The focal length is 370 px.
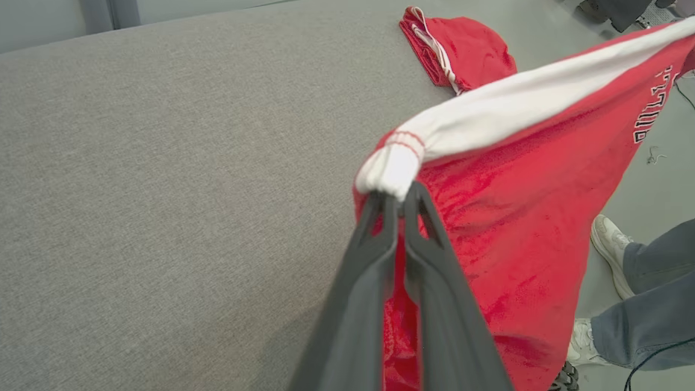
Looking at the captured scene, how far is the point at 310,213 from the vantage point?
1.217 feet

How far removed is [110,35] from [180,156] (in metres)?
0.19

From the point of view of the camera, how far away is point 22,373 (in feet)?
0.84

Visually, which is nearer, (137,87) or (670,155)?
(137,87)

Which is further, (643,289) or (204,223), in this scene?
(643,289)

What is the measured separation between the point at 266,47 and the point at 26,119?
0.25 meters

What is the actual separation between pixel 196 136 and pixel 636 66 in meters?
0.36

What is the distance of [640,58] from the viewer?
0.528ft

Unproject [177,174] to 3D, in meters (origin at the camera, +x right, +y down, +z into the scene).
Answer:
(-0.154, -0.019, 0.344)

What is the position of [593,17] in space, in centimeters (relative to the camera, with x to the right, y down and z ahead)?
(137.5, -99.9, 183.3)

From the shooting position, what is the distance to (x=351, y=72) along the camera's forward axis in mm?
483

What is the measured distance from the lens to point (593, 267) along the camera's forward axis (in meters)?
0.93

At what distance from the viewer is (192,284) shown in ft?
1.02

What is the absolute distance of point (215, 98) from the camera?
39.5 cm

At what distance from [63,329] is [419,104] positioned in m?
0.44

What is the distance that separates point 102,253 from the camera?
29.9 cm

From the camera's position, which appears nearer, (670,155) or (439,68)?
(439,68)
